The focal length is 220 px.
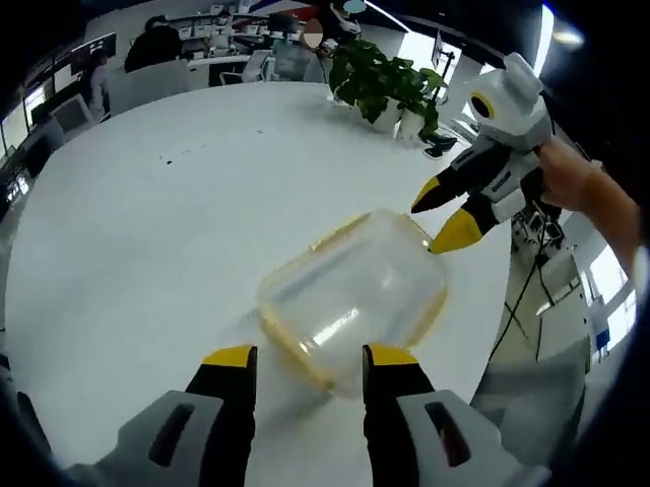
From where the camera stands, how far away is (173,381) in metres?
0.13

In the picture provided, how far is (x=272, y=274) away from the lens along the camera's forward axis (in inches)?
8.81

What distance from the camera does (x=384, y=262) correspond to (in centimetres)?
27.2

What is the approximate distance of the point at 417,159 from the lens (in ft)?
1.73

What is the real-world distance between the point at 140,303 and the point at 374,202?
14.03 inches

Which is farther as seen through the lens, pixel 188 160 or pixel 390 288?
pixel 188 160

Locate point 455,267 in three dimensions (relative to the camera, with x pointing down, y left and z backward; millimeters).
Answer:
(34, -223, -305)

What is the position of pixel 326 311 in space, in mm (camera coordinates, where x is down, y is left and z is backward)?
(67, -6, -213)

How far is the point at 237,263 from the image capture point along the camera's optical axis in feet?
0.72

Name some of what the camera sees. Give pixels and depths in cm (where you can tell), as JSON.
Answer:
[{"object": "clear plastic food container", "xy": [352, 299]}, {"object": "white round table", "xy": [151, 223], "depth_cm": 21.7}, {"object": "potted green plant", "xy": [386, 82], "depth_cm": 43.5}]

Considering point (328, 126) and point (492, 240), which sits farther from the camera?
point (328, 126)

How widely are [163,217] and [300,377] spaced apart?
0.25 m

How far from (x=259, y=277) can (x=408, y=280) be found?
7.31 inches

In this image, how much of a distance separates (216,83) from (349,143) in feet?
9.82

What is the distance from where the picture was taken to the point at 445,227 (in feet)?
0.53

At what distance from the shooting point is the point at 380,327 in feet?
0.71

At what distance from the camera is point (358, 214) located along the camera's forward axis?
31.4 cm

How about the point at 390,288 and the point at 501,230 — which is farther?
the point at 501,230
